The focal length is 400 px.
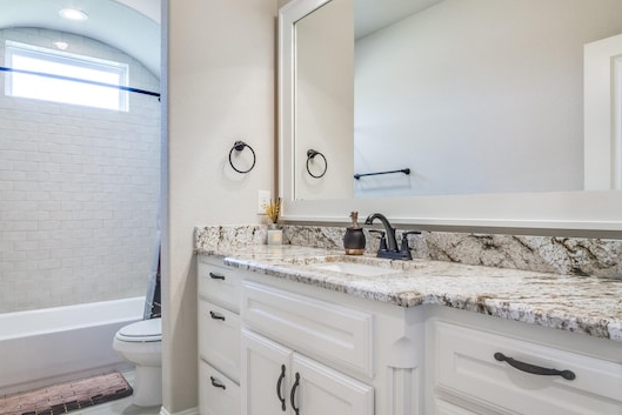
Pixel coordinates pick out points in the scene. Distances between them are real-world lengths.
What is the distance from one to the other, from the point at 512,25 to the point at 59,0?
2.77m

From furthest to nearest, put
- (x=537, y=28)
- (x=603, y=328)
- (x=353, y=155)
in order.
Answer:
1. (x=353, y=155)
2. (x=537, y=28)
3. (x=603, y=328)

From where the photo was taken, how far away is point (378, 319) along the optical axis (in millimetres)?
928

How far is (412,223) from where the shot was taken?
1569 mm

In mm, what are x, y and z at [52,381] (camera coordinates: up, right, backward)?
(-1062, -1576, -2449)

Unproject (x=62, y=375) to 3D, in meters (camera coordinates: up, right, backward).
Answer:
(-1.04, -1.53, -2.48)

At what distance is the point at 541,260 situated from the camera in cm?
116

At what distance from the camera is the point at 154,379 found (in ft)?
7.17

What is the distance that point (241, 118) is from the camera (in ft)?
6.91

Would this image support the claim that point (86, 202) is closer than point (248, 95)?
No

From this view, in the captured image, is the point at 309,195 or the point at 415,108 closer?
the point at 415,108

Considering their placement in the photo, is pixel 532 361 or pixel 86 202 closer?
pixel 532 361

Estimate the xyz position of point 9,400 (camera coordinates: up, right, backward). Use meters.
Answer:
(-1.07, -1.67, -2.23)

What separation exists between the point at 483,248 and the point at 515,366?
0.63m

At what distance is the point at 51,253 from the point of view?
322cm

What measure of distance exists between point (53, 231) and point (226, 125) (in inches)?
82.6

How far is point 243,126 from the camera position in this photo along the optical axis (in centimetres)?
212

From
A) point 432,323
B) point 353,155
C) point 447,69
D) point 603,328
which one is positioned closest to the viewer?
point 603,328

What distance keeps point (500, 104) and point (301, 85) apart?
3.64 ft

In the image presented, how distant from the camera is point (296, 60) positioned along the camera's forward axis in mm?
2170

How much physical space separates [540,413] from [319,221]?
139 centimetres

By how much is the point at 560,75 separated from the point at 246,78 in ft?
4.79

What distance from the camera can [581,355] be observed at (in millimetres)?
663
